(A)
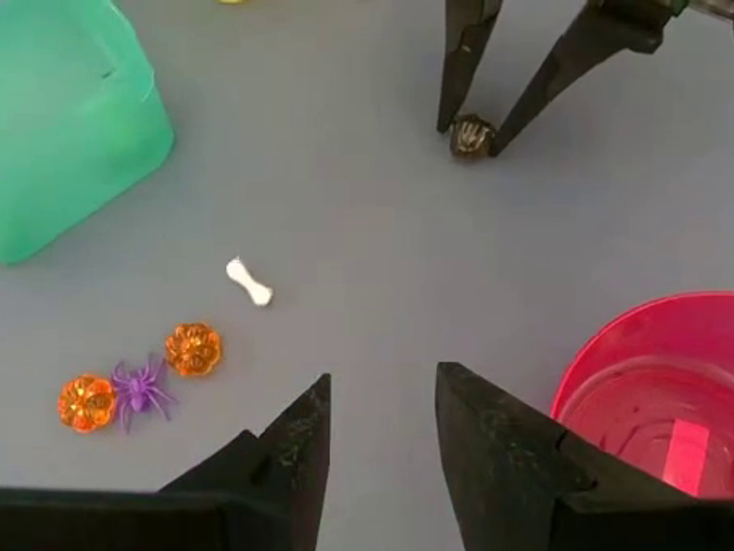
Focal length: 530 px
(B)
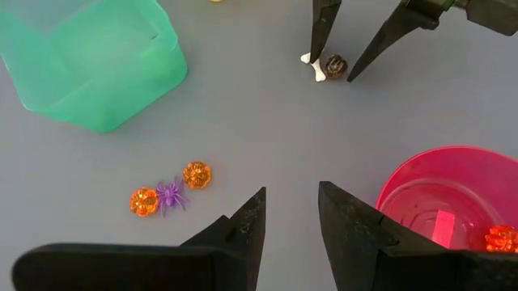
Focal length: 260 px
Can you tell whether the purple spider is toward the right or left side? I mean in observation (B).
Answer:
Left.
